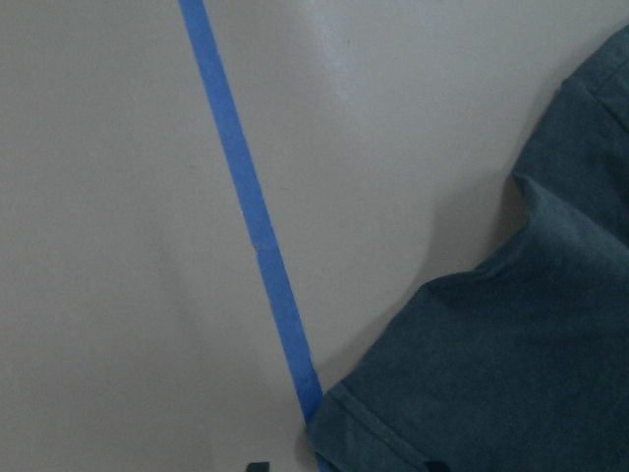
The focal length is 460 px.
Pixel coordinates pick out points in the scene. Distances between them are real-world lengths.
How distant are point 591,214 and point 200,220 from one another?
18.8 centimetres

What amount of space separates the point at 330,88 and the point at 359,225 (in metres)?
0.064

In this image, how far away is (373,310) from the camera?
19.3 cm

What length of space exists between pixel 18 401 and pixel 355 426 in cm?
12.1

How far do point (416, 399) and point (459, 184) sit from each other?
99 millimetres

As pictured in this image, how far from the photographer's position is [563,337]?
20.8 centimetres

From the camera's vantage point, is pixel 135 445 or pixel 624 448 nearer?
pixel 135 445

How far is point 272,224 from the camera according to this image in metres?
0.189

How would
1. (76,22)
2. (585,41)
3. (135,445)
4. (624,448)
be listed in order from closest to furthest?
(135,445), (76,22), (624,448), (585,41)

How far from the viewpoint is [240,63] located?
0.649ft

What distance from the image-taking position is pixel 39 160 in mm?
172

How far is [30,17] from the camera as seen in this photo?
0.591 feet

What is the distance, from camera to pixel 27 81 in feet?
0.577

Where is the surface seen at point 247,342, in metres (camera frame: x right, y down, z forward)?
(-0.026, 0.041, 0.178)

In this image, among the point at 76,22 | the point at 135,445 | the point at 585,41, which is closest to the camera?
the point at 135,445

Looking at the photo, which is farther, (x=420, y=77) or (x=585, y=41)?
(x=585, y=41)

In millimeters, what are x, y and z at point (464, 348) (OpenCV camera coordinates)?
(65, 47, 198)

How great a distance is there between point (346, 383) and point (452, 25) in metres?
0.181

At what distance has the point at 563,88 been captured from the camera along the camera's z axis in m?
0.231

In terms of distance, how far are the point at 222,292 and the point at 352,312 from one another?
0.054 m

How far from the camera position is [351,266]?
0.636ft

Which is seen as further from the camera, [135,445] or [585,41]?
[585,41]

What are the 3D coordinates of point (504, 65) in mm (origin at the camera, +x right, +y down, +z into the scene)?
(97, -89, 233)
